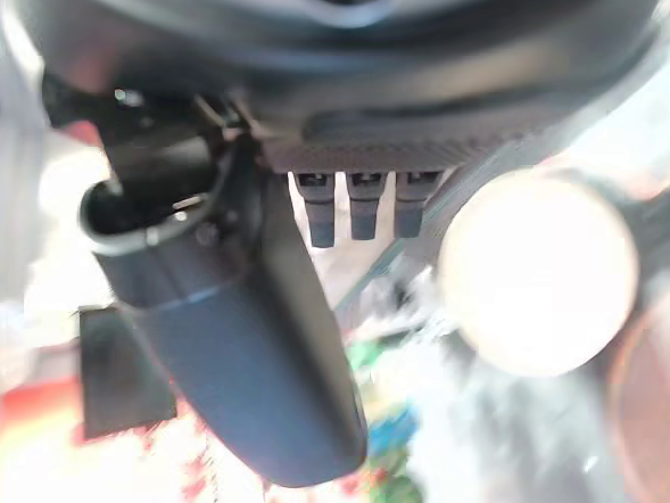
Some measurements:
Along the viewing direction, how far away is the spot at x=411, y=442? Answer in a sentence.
It's roughly 596 mm from the lens.

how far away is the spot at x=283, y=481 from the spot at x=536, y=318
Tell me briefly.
Around 328 mm.

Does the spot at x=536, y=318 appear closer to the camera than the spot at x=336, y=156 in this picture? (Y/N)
N.

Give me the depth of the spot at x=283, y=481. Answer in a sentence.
The depth is 90 mm.

